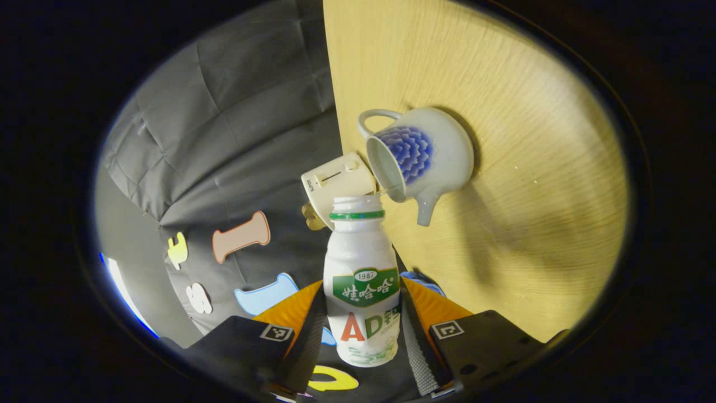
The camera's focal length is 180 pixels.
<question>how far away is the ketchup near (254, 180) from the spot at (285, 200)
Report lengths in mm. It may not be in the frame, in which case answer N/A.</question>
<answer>N/A</answer>
<question>Point to the teapot. It may not be in the frame, in which case answer N/A.</question>
<answer>(428, 154)</answer>
<question>Taking 100 mm as the threshold, is the spot at (455, 258) beyond it from the camera? (Y/N)</question>
<answer>Y</answer>
<question>How much is the distance from the spot at (452, 315) to the spot at (253, 172), in mm?</question>
<answer>Close to 885 mm.</answer>
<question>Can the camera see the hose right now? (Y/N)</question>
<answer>N</answer>
<question>Does the photo show a bottle? (Y/N)</question>
<answer>Y</answer>
